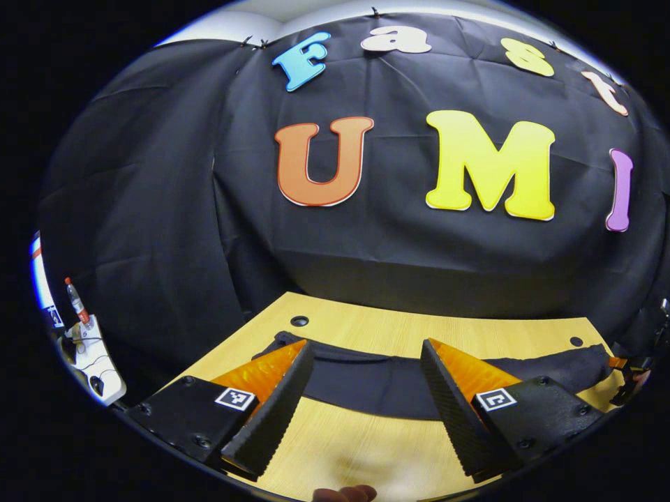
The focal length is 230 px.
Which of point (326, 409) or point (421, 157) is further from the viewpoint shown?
point (421, 157)

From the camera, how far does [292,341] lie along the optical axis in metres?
0.48

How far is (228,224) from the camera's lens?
2.436 feet

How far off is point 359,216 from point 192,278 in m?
0.65

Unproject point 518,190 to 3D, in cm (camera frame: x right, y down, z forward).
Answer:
(40.4, -16.3, 36.1)

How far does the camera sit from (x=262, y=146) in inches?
24.65

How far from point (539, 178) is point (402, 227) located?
37.6 cm

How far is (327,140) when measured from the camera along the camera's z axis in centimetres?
53.6

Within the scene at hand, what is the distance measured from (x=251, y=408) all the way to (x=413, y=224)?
50.8 centimetres

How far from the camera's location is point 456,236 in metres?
0.46

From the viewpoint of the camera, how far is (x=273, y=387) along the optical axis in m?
0.09

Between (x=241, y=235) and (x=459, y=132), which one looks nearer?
(x=459, y=132)

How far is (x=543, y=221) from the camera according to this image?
347 mm

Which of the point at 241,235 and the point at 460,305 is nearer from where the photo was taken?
the point at 460,305

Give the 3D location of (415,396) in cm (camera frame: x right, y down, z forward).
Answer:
(13.2, 30.2, 30.5)

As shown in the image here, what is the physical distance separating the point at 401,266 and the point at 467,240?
17.9 centimetres

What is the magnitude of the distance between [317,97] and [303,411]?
2.824ft

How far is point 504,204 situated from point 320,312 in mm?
590

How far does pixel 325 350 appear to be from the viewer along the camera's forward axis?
0.45 metres

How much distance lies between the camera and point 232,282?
80.9cm

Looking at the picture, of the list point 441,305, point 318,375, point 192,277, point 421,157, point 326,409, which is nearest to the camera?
point 326,409

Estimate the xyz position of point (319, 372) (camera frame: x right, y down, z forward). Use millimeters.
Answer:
(-42, 276, 388)

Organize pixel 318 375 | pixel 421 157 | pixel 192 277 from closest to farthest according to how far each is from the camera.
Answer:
1. pixel 318 375
2. pixel 421 157
3. pixel 192 277
